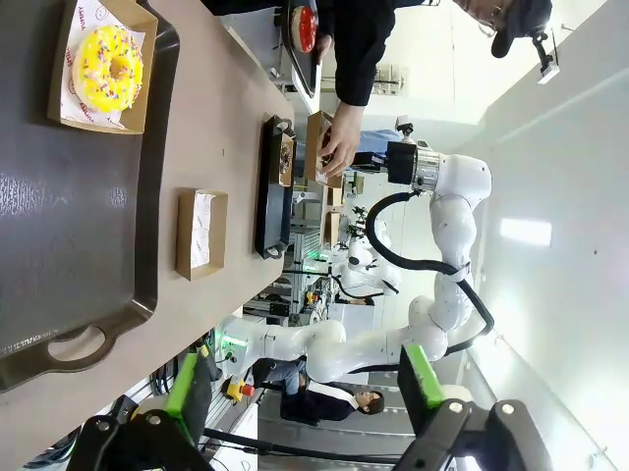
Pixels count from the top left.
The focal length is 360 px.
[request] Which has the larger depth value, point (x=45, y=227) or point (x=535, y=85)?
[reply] Point (x=535, y=85)
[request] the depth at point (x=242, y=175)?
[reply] Approximately 78.0 centimetres
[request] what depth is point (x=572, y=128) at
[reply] Approximately 210.5 centimetres
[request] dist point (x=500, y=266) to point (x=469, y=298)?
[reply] Approximately 317.5 centimetres
